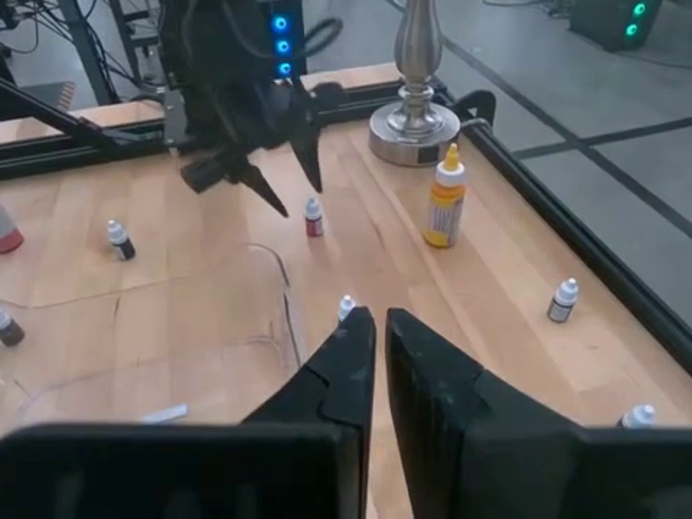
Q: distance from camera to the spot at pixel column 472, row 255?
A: 502 millimetres
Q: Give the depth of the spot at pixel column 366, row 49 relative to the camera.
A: 2882 millimetres
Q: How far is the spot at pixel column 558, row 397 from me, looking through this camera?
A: 376 millimetres
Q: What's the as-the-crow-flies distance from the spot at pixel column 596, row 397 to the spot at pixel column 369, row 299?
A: 209 millimetres
